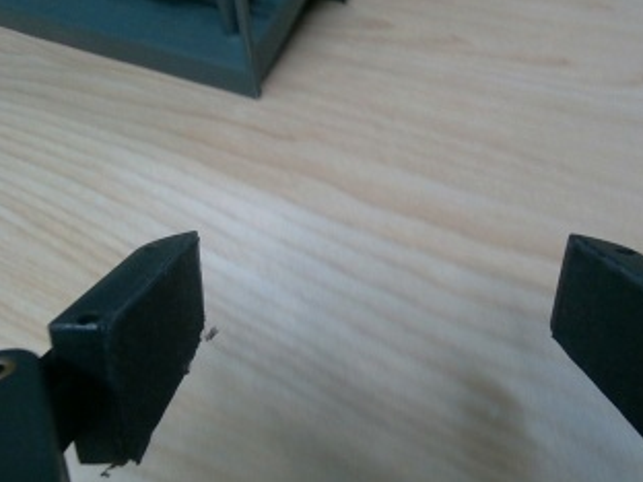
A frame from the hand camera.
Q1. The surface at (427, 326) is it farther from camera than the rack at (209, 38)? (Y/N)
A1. N

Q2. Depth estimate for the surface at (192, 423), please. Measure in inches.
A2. Roughly 4.4 in.

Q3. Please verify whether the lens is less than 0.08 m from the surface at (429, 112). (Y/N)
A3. N

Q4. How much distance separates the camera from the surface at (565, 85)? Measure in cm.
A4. Its depth is about 18.6 cm.

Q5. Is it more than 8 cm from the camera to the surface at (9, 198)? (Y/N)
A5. Y

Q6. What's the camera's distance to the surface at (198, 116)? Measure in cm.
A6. It's 18.7 cm away.

